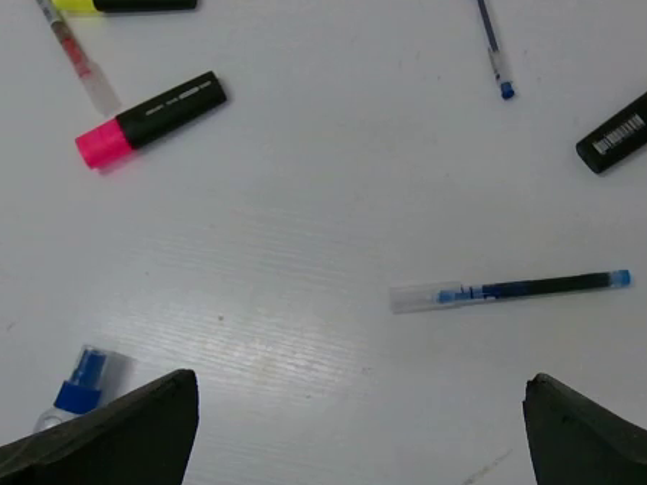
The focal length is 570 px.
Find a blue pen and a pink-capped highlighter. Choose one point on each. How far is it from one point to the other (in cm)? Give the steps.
Blue pen: at (481, 5), depth ≈ 37.3 cm
Pink-capped highlighter: at (161, 114), depth ≈ 37.5 cm
Gap in the image plane ≈ 22.5 cm
Depth gap = 37.5 − 37.3 = 0.2 cm
Straight-line distance = √(gap in the image plane² + depth gap²) = √(22.5² + 0.2²) = 22.5 cm
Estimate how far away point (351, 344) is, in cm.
34.3
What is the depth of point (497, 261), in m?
0.34
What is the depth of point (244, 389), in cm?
34.6
